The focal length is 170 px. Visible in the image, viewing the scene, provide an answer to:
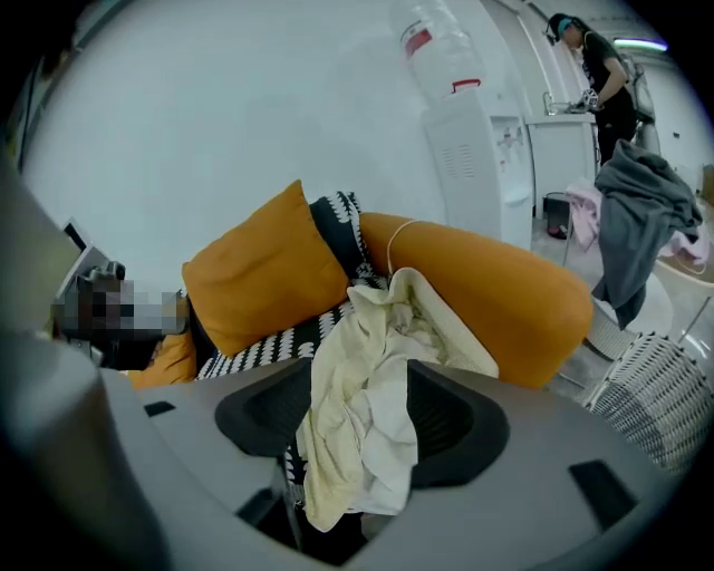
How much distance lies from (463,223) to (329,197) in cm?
57.3

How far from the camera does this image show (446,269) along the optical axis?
0.205 meters

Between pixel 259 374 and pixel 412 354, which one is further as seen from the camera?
pixel 412 354

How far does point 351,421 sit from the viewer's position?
172 mm

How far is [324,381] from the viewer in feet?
0.768

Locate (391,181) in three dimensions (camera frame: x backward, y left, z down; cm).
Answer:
(-61.9, -13.5, -40.1)

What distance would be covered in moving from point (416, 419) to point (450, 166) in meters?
0.776

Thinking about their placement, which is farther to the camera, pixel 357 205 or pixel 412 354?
pixel 357 205

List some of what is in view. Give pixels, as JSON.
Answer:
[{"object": "white water dispenser", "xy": [470, 134]}]

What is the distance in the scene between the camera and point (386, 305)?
28.2 centimetres

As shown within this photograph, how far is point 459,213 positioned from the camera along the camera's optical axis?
0.643m

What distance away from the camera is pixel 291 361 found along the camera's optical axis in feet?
0.278

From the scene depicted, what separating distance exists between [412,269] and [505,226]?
1.770ft

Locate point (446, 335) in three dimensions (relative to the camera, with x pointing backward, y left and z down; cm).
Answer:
(-21.3, -12.4, 7.6)

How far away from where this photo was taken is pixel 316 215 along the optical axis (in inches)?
21.69

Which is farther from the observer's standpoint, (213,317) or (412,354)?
(213,317)

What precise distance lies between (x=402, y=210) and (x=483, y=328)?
632 millimetres

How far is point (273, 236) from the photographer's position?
16.06 inches
